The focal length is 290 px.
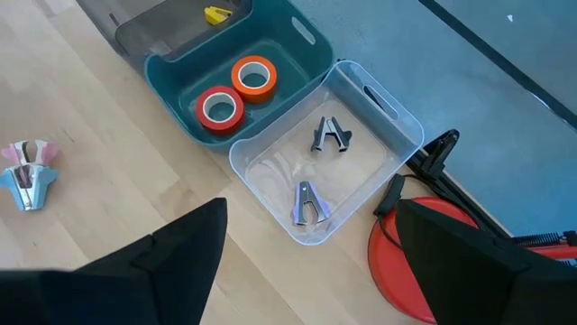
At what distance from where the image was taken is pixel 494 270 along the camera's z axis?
0.06 metres

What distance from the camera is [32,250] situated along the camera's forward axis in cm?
34.1

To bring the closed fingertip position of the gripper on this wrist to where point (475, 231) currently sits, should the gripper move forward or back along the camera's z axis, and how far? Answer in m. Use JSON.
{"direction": "back", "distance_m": 0.031}

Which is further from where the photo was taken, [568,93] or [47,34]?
[568,93]

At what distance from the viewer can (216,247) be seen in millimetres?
94

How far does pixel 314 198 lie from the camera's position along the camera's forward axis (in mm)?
371

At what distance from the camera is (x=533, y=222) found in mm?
1246

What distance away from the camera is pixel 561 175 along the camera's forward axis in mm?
1317

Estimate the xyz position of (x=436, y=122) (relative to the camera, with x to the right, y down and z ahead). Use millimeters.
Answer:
(680, -178, 1323)

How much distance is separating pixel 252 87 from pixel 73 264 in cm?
30.9

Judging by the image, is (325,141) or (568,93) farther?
(568,93)

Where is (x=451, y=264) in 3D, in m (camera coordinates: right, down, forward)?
(0.043, 0.027, 0.077)

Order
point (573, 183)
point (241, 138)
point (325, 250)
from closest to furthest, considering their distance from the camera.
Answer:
point (241, 138) < point (325, 250) < point (573, 183)

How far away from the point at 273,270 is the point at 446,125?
49.49 inches

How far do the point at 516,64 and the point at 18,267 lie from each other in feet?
6.36

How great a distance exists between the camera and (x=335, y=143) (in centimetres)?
40.5

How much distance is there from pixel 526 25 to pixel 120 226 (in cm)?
204.1

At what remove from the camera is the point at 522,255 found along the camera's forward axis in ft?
0.21

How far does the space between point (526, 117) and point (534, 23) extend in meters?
0.57

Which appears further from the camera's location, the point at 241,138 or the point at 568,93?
the point at 568,93

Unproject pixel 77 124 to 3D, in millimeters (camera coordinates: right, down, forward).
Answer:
(-280, -50, 387)

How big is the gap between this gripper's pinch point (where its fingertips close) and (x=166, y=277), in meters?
0.06

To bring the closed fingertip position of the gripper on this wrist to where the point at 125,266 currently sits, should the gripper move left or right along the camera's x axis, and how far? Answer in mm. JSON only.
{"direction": "left", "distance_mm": 43}

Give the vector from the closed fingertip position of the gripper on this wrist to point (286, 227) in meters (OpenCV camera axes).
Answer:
(-0.011, 0.064, 0.262)

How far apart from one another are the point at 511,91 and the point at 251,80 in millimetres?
1535

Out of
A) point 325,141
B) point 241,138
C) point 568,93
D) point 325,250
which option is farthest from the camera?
point 568,93

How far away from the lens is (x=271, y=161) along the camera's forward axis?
1.288 ft
